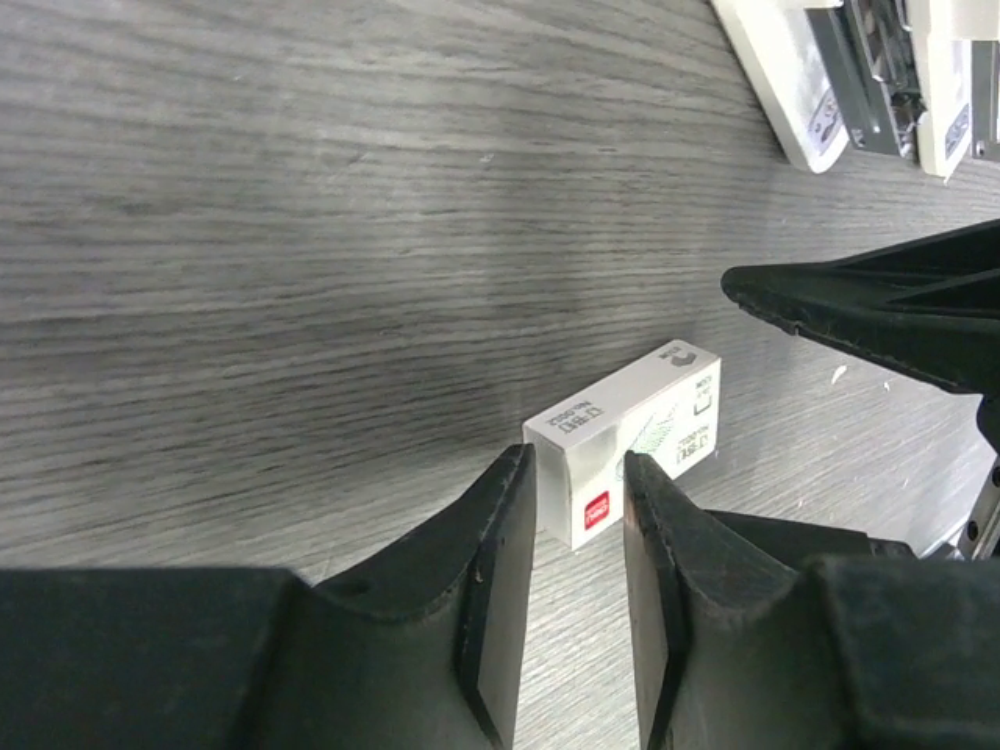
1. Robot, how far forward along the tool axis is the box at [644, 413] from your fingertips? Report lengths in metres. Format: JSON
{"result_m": 0.014}
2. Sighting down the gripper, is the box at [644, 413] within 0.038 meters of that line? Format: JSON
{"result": true}
